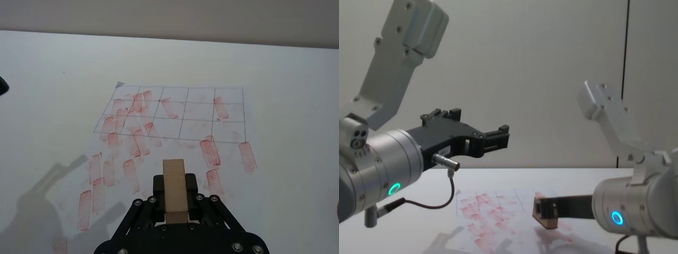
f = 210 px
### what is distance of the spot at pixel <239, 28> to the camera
34.7 centimetres.

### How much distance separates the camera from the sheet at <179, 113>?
28.0 centimetres.

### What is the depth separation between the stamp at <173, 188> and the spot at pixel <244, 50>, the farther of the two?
18.1 centimetres.

